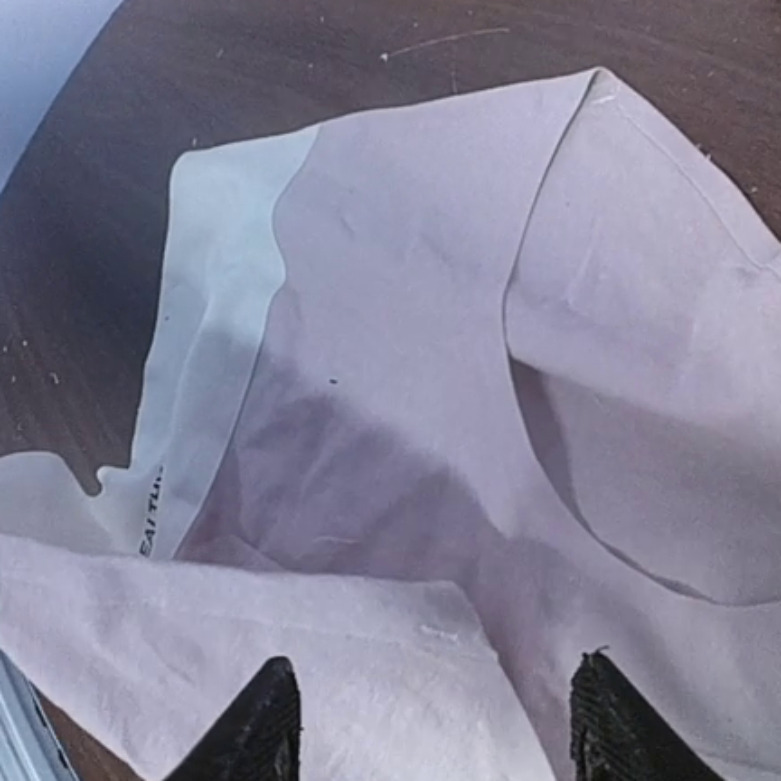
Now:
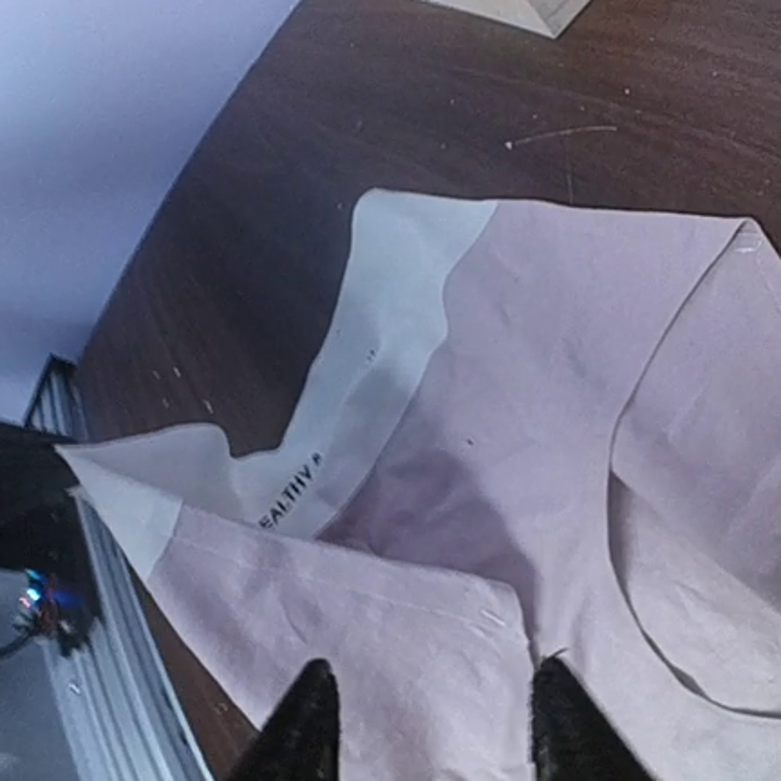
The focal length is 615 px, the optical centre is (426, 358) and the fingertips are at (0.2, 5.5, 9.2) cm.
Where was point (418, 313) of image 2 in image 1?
[248, 259]
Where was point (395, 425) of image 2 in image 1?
[244, 391]
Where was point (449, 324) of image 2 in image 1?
[285, 259]
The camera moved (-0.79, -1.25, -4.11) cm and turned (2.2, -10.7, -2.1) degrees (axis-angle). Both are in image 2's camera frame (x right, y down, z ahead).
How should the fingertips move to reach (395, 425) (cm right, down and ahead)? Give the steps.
Match in image 1: (244, 391)
Lens distortion: too large to triangulate
Depth ≈ 24.8 cm
Right of the camera = (x - centre x) × depth / focal length = (395 - 426) × 24.8 / 615 = -1.3 cm
Down from the camera = (y - centre y) × depth / focal length = (425 - 358) × 24.8 / 615 = 2.7 cm
From the fingertips = (right, down, depth) - fingertips = (-1.3, 2.7, 24.8) - (0.2, 5.5, 9.2) = (-1.5, -2.8, 15.6) cm
Is that point where the fingertips would close? no
